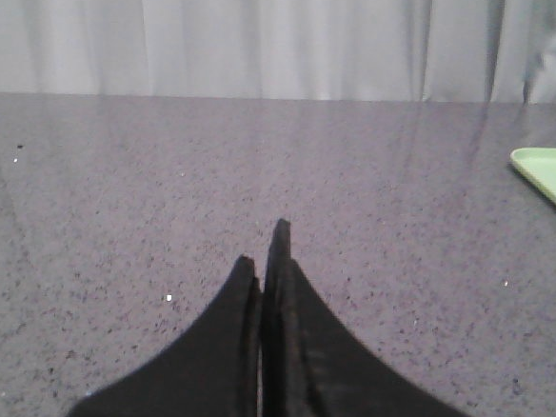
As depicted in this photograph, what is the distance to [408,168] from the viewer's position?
50.5 centimetres

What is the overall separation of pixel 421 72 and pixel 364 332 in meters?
0.573

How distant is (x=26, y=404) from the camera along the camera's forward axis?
232 mm

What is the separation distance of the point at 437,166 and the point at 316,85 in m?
0.311

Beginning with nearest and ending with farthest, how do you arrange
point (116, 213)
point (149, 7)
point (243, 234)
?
point (243, 234) → point (116, 213) → point (149, 7)

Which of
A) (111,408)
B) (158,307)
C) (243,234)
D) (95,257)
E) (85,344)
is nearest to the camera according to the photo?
(111,408)

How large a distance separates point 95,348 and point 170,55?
0.574 m

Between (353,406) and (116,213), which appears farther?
(116,213)

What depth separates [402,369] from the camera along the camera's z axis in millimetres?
256

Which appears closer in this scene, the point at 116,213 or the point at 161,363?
the point at 161,363

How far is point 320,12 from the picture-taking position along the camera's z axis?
702 mm

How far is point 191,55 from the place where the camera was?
734 mm

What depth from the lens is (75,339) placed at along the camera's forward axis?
10.67 inches

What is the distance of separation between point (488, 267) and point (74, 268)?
11.58 inches

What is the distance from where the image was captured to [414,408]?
6.2 centimetres

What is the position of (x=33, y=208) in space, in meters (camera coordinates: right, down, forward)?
(-0.215, -0.001, 0.411)

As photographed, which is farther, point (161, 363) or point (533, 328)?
point (533, 328)

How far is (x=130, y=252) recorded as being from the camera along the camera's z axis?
349mm

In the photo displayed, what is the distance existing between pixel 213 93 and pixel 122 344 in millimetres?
563

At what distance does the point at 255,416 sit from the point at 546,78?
82.7 centimetres

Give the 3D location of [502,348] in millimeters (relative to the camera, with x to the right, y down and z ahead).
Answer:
(126, 79, 271)

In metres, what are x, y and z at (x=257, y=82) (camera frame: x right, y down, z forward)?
(-0.033, -0.206, 0.754)

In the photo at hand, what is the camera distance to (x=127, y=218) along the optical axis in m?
0.396
